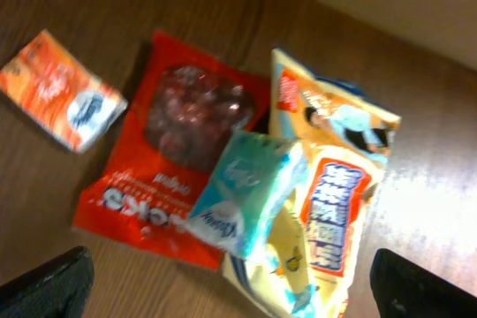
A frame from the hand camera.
### Guess how far the orange plastic-wrapped packet at 61,95 is from the lens. Answer in inches.
8.4 in

### Sanity check: how long is the orange plastic-wrapped packet at 61,95 really (inches)?
3.4 in

### What's the grasp width for the orange plastic-wrapped packet at 61,95 (inches)?
2.1 in

